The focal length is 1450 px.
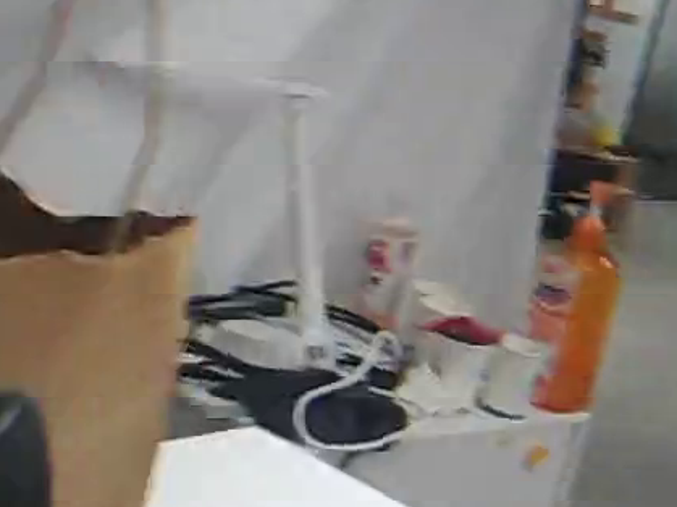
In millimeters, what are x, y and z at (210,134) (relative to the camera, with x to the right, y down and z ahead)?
(-140, -130, 1590)

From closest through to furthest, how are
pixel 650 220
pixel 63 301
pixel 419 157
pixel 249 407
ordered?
pixel 63 301 → pixel 249 407 → pixel 419 157 → pixel 650 220

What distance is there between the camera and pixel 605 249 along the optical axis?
5.493 feet

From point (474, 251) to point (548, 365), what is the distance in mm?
307

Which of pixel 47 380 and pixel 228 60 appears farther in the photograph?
pixel 228 60

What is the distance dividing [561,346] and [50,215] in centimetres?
123.2

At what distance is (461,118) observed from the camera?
184.2 cm

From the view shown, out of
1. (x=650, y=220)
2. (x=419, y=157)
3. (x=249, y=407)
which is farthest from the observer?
(x=650, y=220)

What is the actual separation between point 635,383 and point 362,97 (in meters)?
1.96

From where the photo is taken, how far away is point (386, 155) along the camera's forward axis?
1.78 m

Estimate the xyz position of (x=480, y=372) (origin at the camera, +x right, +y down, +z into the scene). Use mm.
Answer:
(158, 131, 1619)

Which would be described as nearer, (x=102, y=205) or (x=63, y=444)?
(x=63, y=444)

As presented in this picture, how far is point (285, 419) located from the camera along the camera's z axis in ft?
4.74

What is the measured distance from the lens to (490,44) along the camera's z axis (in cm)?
182.5

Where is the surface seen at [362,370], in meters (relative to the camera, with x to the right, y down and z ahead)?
(0.027, 0.127, 1.592)

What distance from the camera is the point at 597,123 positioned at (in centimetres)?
479.1

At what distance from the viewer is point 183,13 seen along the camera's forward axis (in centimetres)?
149.3

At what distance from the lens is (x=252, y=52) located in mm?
1575

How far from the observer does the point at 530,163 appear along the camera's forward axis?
1.89 meters

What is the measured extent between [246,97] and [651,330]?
260.9 cm

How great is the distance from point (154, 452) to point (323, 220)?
4.114 feet

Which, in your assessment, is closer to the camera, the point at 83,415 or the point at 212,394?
the point at 83,415

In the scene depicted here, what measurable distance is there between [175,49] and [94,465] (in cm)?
108.2
